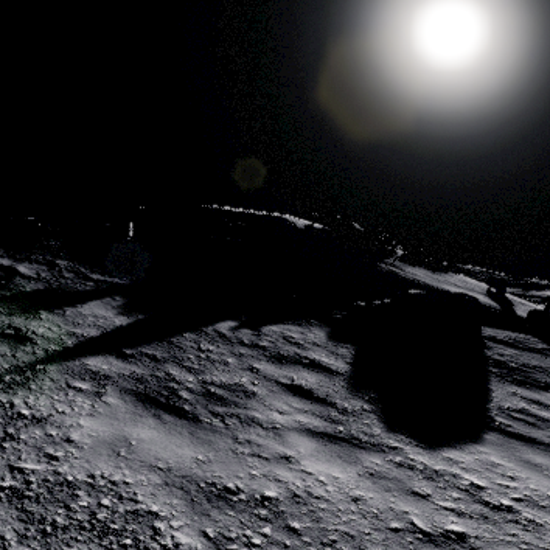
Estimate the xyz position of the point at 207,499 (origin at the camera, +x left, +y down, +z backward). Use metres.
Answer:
(0.52, 1.56, -3.71)

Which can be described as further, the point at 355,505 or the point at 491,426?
the point at 491,426

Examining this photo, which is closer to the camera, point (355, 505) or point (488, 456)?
point (355, 505)

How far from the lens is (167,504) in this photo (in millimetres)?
3552

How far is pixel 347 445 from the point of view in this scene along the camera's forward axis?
522 cm

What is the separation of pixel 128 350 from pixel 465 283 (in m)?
16.8

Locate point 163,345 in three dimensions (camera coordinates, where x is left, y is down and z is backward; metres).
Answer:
(1.58, 0.96, -6.88)

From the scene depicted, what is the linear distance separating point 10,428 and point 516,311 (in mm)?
16183

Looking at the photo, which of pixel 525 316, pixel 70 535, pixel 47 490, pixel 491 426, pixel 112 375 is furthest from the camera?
pixel 525 316

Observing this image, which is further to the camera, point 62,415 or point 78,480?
point 62,415

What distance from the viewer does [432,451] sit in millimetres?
5551

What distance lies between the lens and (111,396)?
5.14 m

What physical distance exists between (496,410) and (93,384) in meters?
5.29

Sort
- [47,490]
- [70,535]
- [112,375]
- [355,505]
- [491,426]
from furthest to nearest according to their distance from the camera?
1. [491,426]
2. [112,375]
3. [355,505]
4. [47,490]
5. [70,535]

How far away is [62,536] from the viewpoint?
9.92ft

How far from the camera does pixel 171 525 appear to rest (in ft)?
11.0

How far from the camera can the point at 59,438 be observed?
4.05 meters

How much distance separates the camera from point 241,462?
4339 mm

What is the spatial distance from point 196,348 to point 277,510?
11.6 feet

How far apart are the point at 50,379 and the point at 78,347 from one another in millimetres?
1008

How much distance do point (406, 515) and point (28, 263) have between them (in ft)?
27.2

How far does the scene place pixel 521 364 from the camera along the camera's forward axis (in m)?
10.3

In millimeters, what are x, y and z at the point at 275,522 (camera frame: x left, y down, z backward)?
(42, 1641, -3630)
